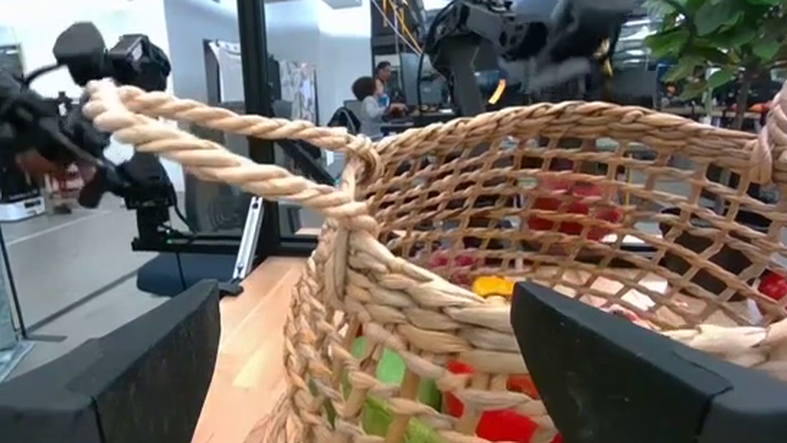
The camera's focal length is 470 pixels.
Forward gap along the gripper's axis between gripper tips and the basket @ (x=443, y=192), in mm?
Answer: 268 mm
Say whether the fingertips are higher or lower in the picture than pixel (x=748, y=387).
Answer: higher
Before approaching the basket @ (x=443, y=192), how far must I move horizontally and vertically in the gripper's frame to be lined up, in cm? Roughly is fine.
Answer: right 8 cm, down 6 cm
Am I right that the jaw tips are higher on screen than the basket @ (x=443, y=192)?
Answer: no
